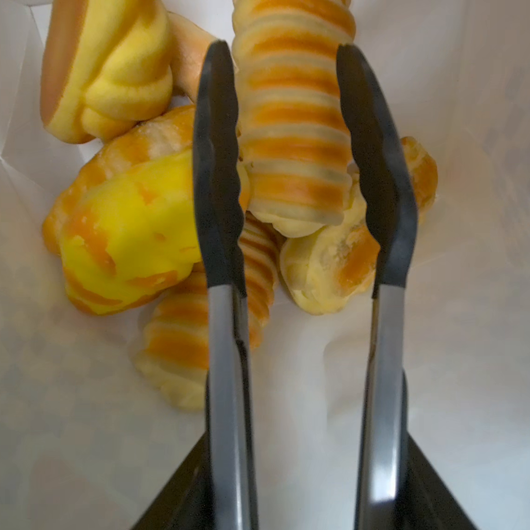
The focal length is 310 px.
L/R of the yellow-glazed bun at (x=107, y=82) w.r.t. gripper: Left
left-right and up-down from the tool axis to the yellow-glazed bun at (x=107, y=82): 0.105 m left and 0.097 m up
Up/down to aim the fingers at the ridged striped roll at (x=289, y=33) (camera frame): Up
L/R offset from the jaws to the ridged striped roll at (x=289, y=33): 0.005 m left
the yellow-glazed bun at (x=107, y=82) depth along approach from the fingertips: 0.134 m
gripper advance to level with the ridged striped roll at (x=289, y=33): 0.132 m
